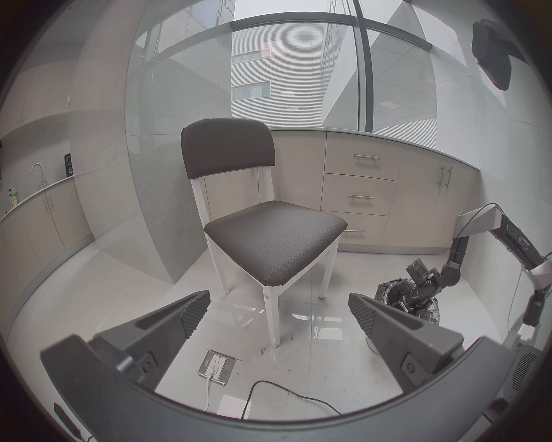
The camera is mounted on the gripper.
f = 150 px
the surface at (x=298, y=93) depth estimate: 41 in
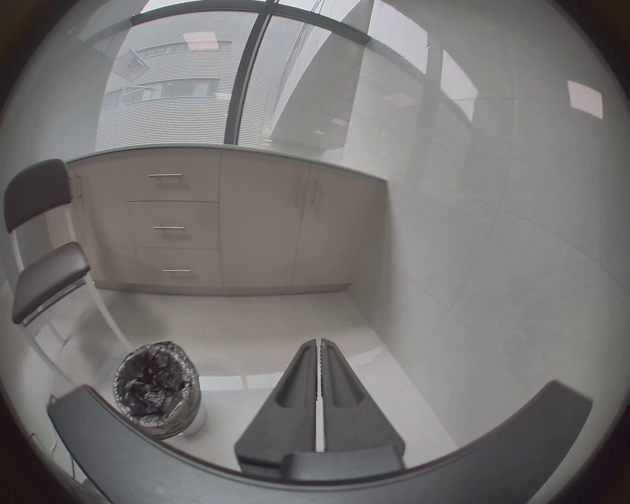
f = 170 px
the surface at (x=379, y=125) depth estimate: 32 in
